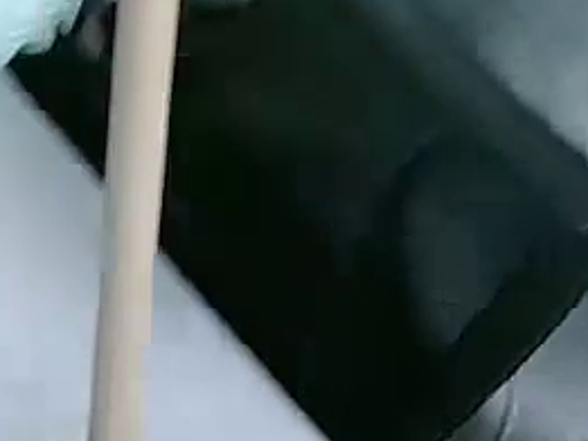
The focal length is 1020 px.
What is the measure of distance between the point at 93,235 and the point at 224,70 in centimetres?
17.4

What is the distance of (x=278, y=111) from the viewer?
0.643 meters

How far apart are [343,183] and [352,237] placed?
34mm

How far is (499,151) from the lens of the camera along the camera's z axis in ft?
1.542

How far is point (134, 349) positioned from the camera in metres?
0.129

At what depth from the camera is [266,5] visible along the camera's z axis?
61.7 cm

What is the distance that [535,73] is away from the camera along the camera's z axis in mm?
643

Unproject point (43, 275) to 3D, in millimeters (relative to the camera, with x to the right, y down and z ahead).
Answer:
(-128, 27, 515)

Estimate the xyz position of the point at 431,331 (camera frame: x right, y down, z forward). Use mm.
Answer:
(78, 65, 603)

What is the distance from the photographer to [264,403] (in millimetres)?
535

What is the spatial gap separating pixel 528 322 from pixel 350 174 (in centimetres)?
13.7

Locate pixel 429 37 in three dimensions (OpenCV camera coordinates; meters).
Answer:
(0.058, -0.080, 0.478)

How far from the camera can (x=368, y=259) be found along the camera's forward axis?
627 mm

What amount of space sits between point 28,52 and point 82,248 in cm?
45.9

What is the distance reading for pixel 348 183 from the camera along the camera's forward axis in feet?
2.029

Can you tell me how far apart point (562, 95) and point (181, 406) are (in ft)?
0.961

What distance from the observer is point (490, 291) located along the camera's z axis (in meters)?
0.553

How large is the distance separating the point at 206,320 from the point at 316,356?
0.504ft
